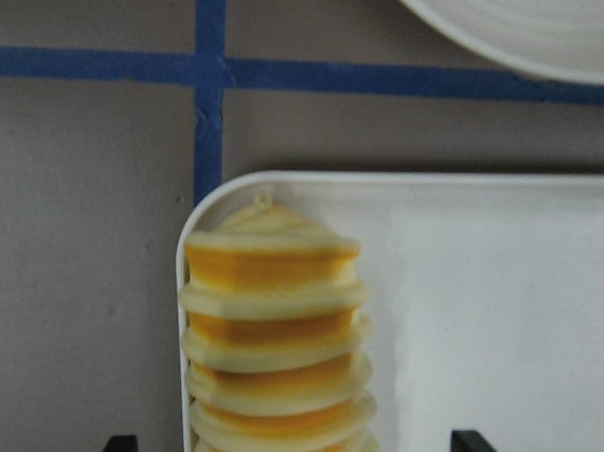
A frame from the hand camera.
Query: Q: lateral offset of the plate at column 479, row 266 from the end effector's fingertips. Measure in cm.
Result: right: 6.8 centimetres
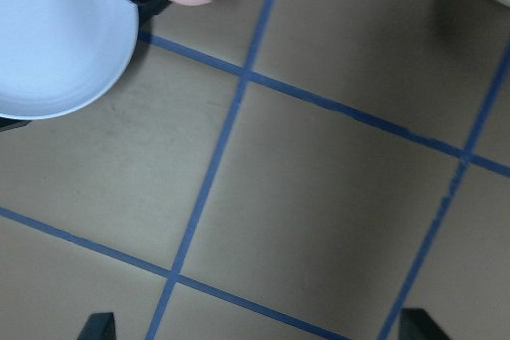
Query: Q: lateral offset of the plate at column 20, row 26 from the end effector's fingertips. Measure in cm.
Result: left: 21.6 centimetres
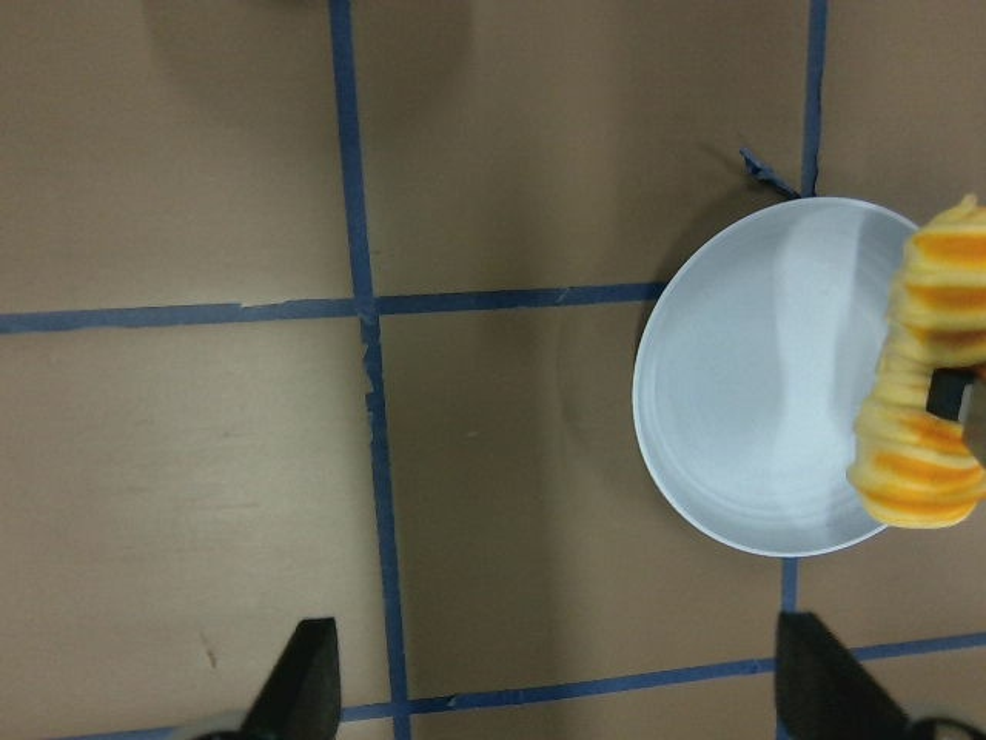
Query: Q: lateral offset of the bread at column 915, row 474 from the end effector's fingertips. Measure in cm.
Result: right: 16.5 centimetres
